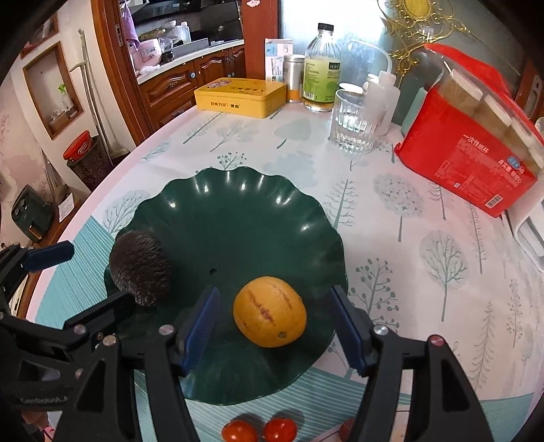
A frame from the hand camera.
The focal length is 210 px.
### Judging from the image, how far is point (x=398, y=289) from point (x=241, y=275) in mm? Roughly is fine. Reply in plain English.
The Euclidean distance from point (x=398, y=289) to point (x=241, y=275) measures 163 mm.

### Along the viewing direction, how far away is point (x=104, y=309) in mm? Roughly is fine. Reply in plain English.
From where the picture was taken, point (x=104, y=309) is about 81 mm away.

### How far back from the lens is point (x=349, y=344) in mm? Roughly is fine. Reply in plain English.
The camera is separated from point (x=349, y=344) by 78 mm.

